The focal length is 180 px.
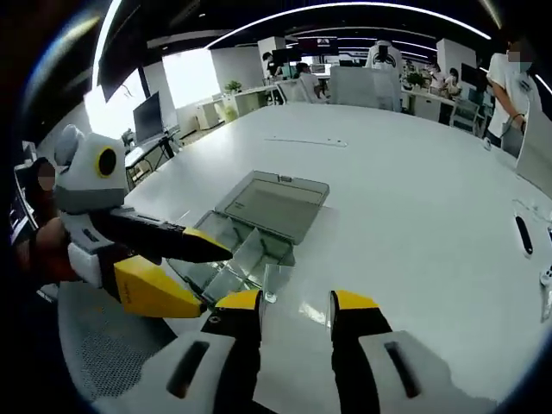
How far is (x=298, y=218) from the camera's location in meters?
0.26

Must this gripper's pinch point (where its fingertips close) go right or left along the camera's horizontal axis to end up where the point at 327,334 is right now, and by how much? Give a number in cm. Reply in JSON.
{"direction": "right", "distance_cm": 3.1}

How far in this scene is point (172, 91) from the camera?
3051 mm

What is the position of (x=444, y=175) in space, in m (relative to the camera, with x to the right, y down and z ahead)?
(0.396, -0.088, 0.334)

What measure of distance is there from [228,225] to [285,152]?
0.31 meters

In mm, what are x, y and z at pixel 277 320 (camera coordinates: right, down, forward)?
(-15, 132, 188)

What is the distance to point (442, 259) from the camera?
0.20 metres

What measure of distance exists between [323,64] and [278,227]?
130.75 inches

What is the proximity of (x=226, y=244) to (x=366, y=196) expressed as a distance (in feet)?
0.87

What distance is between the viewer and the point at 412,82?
190.3 cm

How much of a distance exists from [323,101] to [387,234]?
7.687ft

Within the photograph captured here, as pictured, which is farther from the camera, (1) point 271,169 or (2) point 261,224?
(1) point 271,169

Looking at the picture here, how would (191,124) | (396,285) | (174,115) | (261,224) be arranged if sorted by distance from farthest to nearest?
1. (191,124)
2. (174,115)
3. (261,224)
4. (396,285)

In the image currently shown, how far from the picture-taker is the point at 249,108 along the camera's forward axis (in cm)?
362.3

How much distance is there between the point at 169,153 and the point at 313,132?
824 millimetres

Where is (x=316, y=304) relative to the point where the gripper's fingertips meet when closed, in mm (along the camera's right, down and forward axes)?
(21, 59, 69)

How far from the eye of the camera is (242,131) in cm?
76.0

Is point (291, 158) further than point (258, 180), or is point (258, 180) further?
point (291, 158)

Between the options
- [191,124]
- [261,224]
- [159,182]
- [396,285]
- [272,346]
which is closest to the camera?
[272,346]

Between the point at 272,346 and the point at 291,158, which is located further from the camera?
the point at 291,158

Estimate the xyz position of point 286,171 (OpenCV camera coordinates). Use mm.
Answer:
(-8, -92, 427)

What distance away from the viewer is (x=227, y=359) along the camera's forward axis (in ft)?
0.15

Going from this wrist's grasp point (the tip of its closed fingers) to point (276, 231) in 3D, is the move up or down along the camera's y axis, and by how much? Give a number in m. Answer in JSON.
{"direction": "up", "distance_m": 0.025}

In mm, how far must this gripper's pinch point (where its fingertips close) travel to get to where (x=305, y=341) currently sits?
99

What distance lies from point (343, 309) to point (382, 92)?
125.6 centimetres

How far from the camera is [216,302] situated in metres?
0.19

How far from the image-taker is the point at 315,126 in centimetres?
65.7
